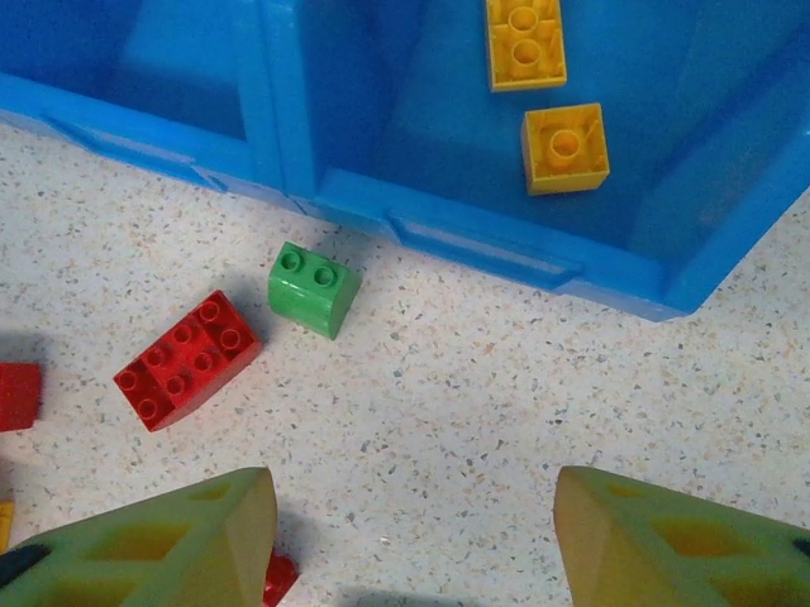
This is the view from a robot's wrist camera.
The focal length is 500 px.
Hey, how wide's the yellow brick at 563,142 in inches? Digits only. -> 1.3
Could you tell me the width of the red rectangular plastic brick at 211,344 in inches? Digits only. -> 1.3
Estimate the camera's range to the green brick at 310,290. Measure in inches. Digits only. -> 8.2
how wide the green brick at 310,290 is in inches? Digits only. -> 1.5
